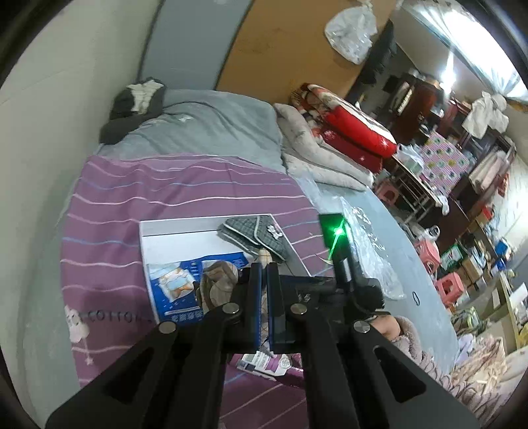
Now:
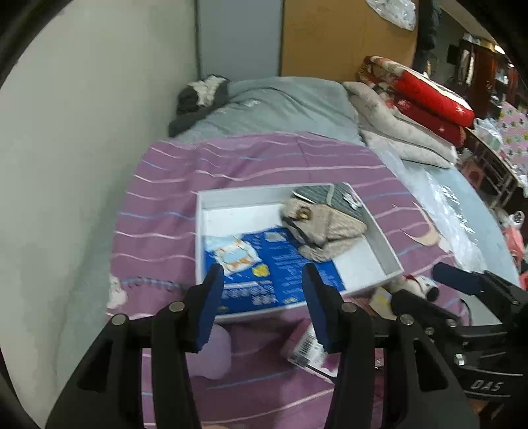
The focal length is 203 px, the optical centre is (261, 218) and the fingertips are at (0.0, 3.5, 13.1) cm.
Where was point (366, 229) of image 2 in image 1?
[286, 255]
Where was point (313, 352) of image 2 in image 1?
[257, 359]
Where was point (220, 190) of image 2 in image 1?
[159, 219]
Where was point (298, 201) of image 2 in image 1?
[228, 232]
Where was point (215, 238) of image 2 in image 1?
[157, 266]
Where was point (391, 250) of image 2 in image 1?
[307, 272]
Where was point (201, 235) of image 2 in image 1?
[145, 264]
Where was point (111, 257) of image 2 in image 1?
[62, 288]
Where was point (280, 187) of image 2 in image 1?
[212, 218]
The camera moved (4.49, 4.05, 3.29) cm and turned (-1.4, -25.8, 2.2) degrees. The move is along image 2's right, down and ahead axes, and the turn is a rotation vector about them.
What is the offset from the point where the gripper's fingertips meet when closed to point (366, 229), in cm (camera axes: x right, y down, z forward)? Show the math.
Match in image 1: (286, 255)
Lens distortion: too large to triangulate
Depth by eye ≈ 30.1 cm
Right of the camera ≈ 17.2 cm
Down from the camera ≈ 1.8 cm
Offset = (right, down, depth) - fingertips = (17.2, 1.8, 30.1) - (0.0, 3.5, 13.1) = (17.2, -1.7, 17.0) cm
Between the fingers? no
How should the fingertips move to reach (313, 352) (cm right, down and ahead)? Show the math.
Match in image 1: (257, 359)
Lens distortion: too large to triangulate
Depth by eye ≈ 16.0 cm
Right of the camera ≈ 5.1 cm
Down from the camera ≈ 12.9 cm
Offset = (right, down, depth) - fingertips = (5.1, 12.9, 16.0) - (0.0, 3.5, 13.1) = (5.1, 9.4, 2.9) cm
Between the fingers? no
